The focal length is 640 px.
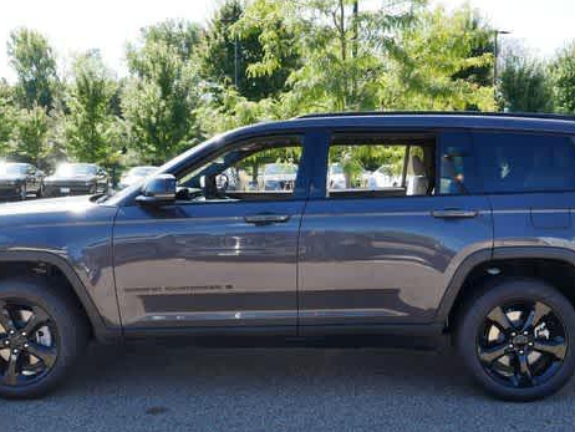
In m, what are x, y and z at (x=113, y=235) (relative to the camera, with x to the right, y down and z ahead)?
(-1.09, 0.13, 4.07)

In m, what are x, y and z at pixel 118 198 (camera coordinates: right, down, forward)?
(-1.09, -0.11, 4.19)

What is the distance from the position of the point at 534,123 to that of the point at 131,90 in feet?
91.5

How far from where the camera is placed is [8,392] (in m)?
4.18

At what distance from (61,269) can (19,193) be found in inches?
911

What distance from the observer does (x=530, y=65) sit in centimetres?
3444

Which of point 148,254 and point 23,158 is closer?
point 148,254

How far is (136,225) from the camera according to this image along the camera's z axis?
407cm

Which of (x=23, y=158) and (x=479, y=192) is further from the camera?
(x=23, y=158)

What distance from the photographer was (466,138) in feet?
13.8

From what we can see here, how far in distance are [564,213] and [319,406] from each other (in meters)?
1.98

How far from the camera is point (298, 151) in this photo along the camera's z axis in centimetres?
441

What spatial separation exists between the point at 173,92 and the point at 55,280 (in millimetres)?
26206

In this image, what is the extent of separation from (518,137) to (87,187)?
74.3ft

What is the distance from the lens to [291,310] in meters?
4.07

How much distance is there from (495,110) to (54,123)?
141 ft

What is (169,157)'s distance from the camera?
30.0 meters

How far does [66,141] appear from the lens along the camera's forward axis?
33.7m

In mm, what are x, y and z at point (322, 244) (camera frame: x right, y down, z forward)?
(222, 179, 4003)

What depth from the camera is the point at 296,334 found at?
4.09m
